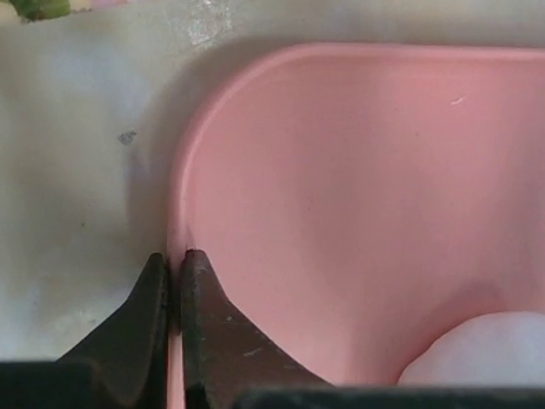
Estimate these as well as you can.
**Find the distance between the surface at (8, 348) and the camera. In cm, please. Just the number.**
14

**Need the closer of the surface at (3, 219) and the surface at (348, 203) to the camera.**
surface at (3, 219)

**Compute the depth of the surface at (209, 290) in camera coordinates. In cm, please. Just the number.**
12

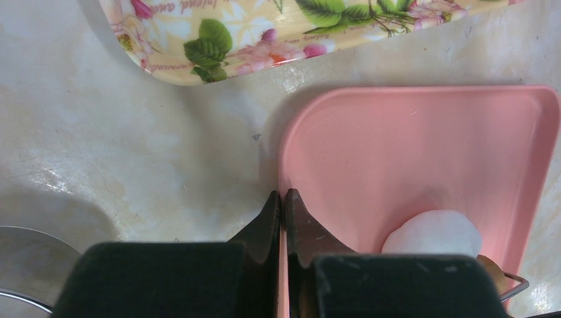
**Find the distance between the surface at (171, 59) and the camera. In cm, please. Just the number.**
11

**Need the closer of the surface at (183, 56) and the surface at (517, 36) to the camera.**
surface at (183, 56)

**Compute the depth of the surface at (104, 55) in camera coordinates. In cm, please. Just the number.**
11

